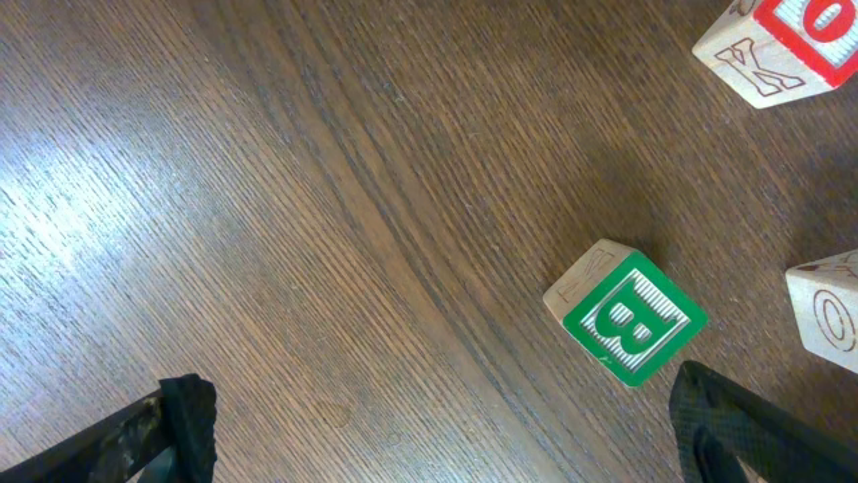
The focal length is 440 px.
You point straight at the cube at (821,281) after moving 0.119 m to the right and 0.004 m up.
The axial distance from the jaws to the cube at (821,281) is 0.042 m.
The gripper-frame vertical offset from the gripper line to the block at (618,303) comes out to 0.003 m up.
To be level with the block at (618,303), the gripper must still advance 0.031 m.
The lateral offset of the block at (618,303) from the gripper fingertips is 0.054 m to the right.
